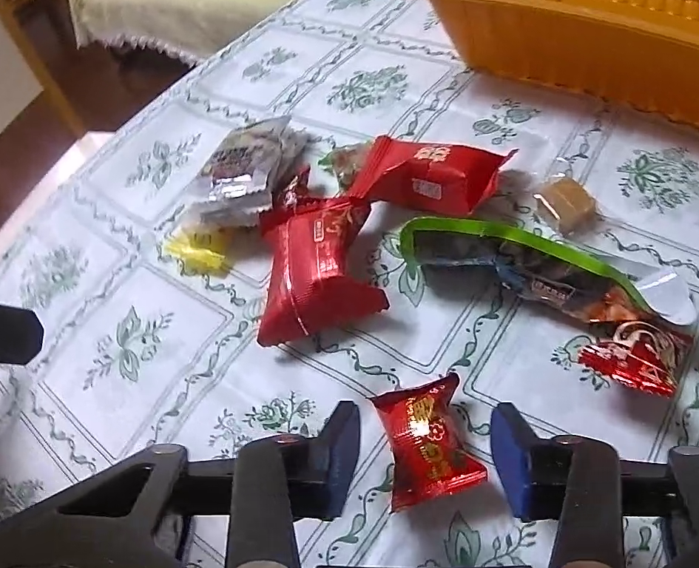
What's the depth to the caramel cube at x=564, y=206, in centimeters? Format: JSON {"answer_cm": 22.4}
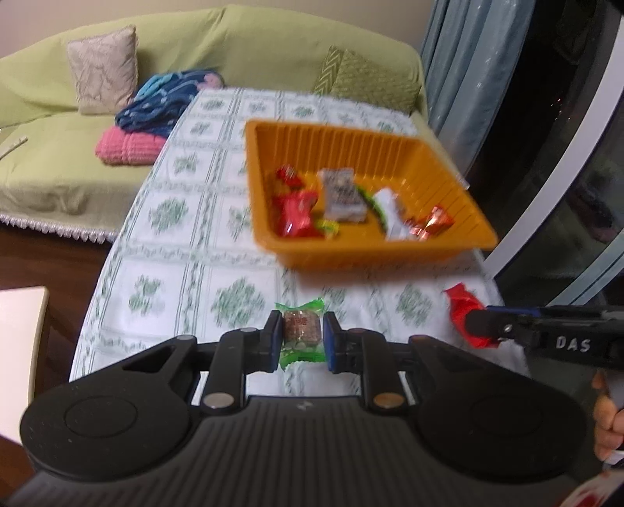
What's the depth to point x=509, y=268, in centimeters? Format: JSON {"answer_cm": 95.2}
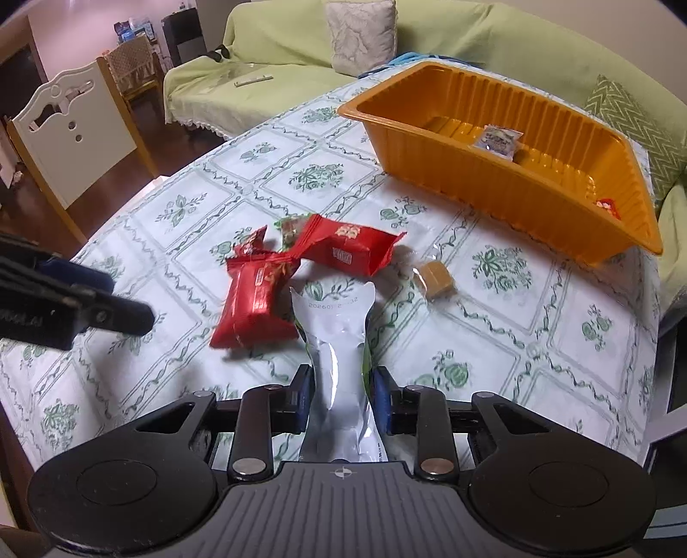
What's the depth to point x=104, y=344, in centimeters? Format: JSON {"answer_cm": 19.0}
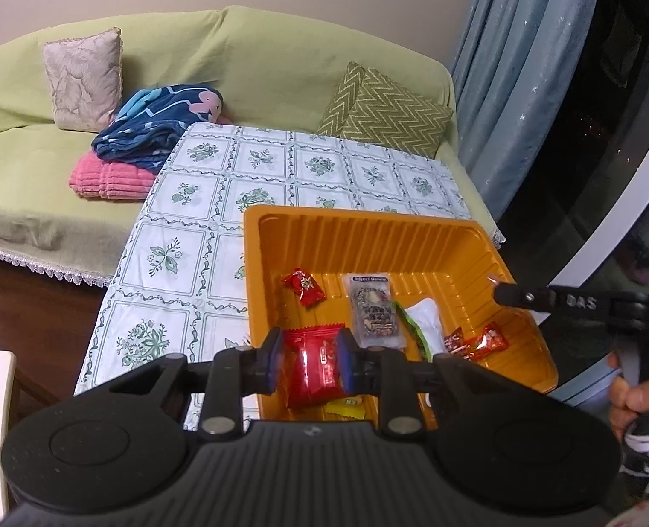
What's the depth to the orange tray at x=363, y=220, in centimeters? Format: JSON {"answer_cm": 30.2}
